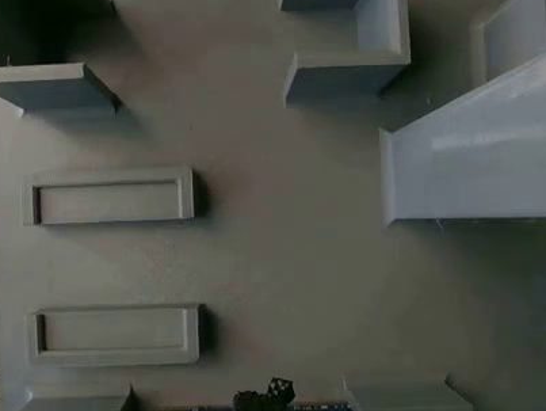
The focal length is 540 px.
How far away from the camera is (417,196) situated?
16.4cm

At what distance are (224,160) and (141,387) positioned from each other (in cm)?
8.5

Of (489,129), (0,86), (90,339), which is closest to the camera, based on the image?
(489,129)

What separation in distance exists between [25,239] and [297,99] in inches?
4.28

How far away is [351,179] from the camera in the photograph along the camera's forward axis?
7.59 inches

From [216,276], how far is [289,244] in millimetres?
28

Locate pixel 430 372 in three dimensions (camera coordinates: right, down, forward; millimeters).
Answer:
(55, 59, 194)

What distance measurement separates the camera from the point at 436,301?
0.194 metres

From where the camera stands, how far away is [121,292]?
0.186m

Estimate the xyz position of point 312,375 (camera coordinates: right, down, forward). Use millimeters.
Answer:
(14, 59, 190)

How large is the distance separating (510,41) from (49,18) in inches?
6.11

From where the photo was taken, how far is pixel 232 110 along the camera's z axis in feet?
0.624

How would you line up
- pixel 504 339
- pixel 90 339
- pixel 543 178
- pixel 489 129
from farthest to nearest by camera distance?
pixel 504 339 → pixel 90 339 → pixel 489 129 → pixel 543 178

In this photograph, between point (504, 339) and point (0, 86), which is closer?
point (0, 86)

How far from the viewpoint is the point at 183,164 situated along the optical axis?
0.619 feet

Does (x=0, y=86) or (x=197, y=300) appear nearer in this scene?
(x=0, y=86)

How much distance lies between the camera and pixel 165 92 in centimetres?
18.9

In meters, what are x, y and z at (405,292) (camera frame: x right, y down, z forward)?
(0.046, 0.031, 0.194)

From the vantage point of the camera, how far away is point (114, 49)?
0.618ft

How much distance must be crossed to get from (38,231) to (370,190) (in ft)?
0.389

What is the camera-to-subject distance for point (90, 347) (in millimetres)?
176

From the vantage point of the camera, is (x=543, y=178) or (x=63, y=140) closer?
(x=543, y=178)

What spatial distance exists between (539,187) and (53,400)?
16.3 cm
